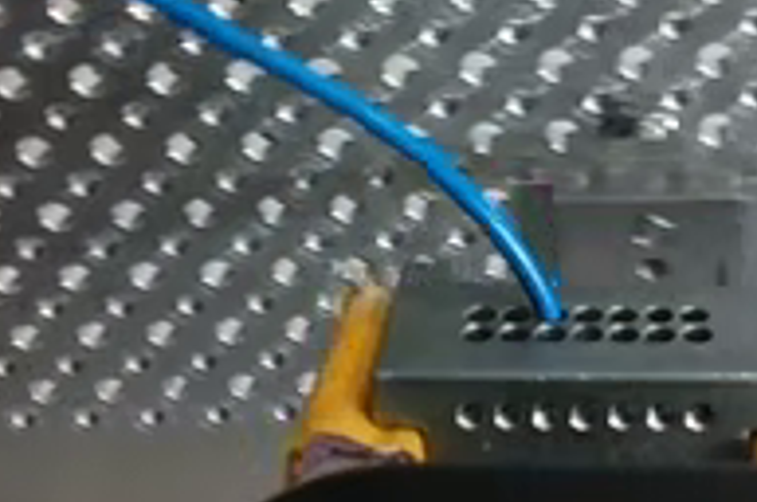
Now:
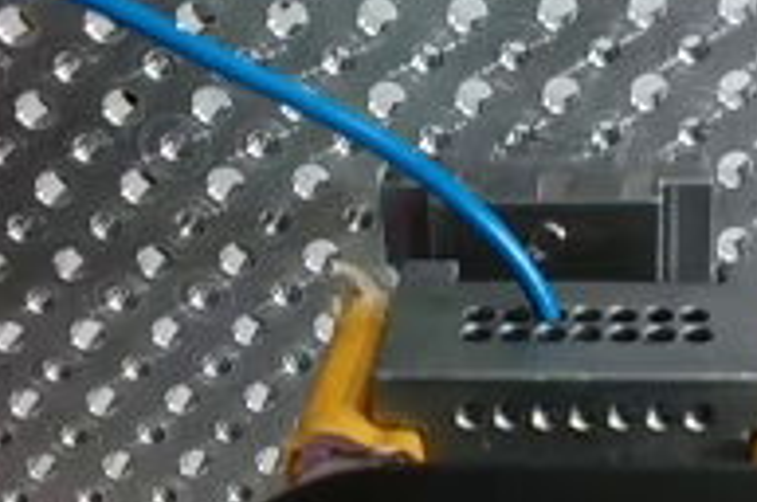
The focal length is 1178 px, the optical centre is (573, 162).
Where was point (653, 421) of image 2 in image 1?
moved
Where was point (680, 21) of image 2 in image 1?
out of view
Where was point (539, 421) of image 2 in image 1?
moved
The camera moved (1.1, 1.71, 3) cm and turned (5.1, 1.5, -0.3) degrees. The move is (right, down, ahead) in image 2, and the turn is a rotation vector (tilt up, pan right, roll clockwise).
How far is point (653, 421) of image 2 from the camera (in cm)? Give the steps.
In image 1: it moved, so can't triangulate
Estimated depth ≈ 11.5 cm
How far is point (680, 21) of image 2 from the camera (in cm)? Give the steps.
In image 1: out of view, so can't triangulate
Estimated depth ≈ 26.1 cm
